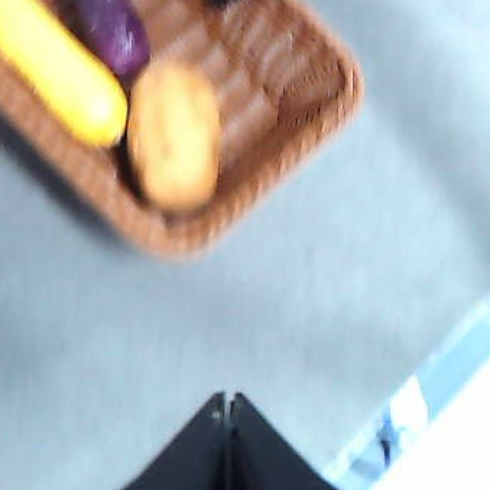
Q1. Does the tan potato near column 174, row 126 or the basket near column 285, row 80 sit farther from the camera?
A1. basket

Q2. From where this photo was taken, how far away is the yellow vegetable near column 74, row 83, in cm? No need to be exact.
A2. 42

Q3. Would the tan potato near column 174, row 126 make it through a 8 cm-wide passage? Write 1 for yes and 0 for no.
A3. 1

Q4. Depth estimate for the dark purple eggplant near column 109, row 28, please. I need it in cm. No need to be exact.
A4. 46

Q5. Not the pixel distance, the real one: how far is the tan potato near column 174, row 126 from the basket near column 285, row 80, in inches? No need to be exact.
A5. 5

